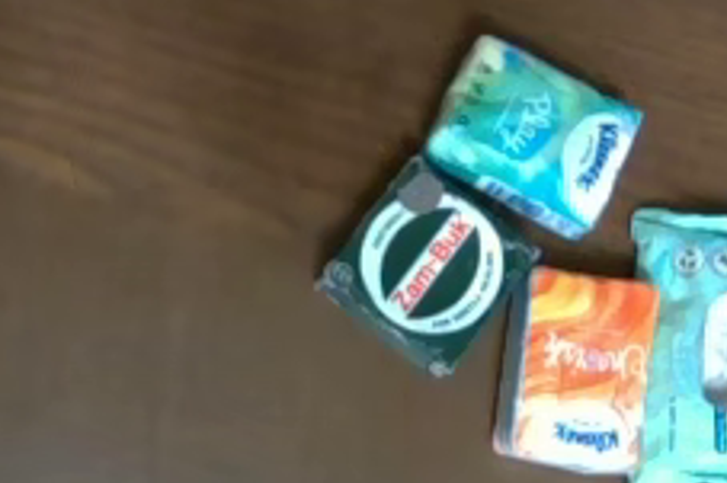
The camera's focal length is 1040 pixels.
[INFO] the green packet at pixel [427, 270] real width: 5.9 cm
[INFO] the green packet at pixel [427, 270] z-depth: 40.2 cm
